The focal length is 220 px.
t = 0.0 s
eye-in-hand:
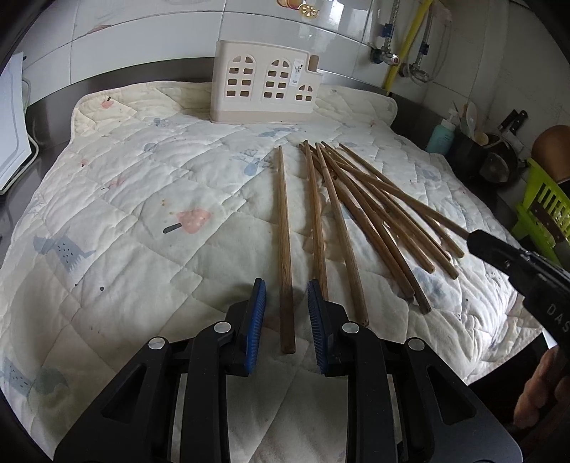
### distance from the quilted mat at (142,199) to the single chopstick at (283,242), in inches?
Estimated: 5.0 inches.

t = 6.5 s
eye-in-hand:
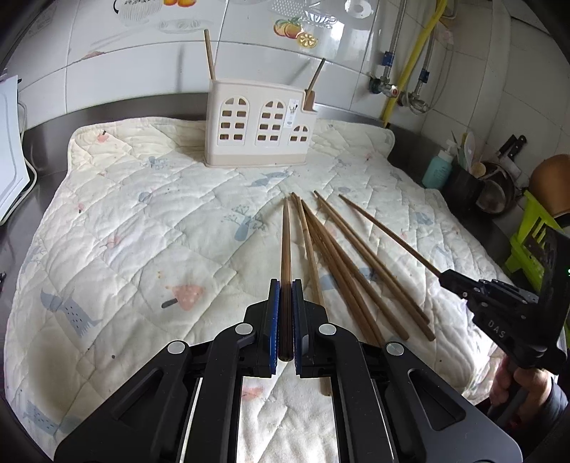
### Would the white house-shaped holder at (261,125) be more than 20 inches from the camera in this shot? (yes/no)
No.

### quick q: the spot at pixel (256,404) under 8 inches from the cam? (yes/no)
Yes.

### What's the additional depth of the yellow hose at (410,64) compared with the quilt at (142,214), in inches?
The gap is 6.3 inches.

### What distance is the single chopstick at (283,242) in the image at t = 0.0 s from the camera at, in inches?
Roughly 6.0 inches from the viewpoint.

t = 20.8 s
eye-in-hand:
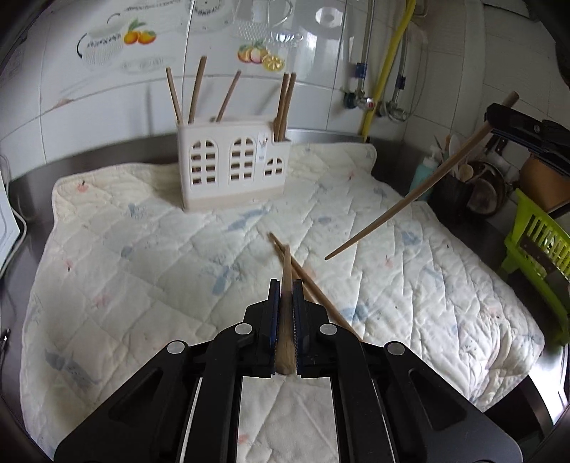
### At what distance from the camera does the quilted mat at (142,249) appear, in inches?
Roughly 9.7 inches from the viewpoint.

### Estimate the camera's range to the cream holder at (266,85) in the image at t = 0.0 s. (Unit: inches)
11.7 inches from the camera.

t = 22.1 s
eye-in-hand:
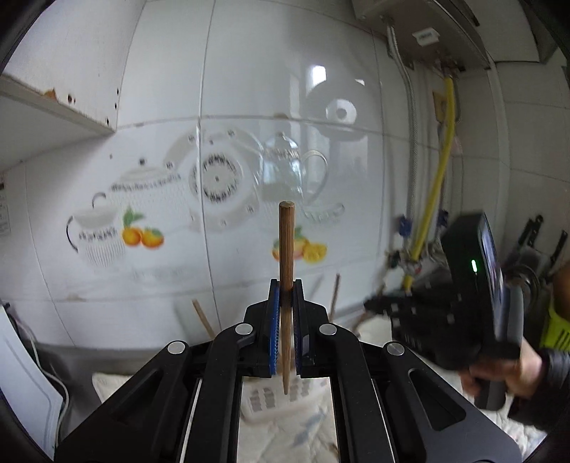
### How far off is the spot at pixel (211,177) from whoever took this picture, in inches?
I'd say 11.0 inches.

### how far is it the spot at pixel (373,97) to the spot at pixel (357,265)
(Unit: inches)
13.2 inches or so.

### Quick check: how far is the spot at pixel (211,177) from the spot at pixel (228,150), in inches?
Roughly 1.7 inches in a straight line.

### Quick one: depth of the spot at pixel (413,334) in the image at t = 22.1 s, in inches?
Around 6.0 inches.

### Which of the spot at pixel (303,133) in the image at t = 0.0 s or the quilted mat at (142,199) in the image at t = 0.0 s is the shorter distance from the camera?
It's the quilted mat at (142,199) in the image at t = 0.0 s.

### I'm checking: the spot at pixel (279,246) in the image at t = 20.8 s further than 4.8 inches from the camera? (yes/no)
Yes.

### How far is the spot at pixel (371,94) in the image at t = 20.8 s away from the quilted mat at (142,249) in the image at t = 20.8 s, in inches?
Approximately 24.2 inches.

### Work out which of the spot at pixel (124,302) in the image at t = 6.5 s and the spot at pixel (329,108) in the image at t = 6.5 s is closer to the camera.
The spot at pixel (124,302) in the image at t = 6.5 s sits closer.

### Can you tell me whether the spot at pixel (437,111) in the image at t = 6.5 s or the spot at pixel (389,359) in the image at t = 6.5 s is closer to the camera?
Closer: the spot at pixel (389,359) in the image at t = 6.5 s

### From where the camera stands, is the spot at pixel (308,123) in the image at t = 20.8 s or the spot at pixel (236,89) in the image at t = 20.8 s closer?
The spot at pixel (236,89) in the image at t = 20.8 s is closest.

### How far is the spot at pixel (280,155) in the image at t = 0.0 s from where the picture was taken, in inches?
Around 9.8 inches.

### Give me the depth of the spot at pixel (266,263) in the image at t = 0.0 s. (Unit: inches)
Somewhere near 5.5 inches.

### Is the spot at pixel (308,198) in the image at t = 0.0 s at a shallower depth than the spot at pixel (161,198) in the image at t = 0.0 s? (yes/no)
No.

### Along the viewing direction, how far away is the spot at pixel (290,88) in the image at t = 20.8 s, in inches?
About 9.9 inches from the camera.

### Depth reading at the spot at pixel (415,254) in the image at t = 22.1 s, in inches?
It's 18.6 inches away.

